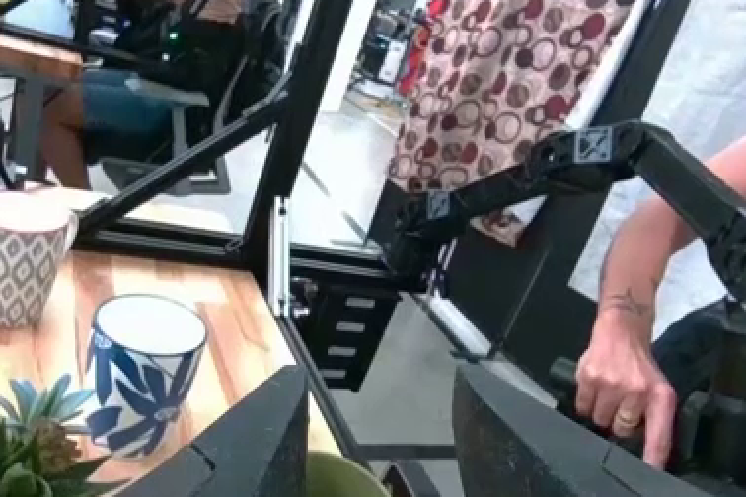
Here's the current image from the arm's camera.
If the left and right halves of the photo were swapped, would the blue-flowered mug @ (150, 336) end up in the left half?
no
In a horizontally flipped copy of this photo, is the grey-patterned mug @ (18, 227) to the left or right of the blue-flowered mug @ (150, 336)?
right
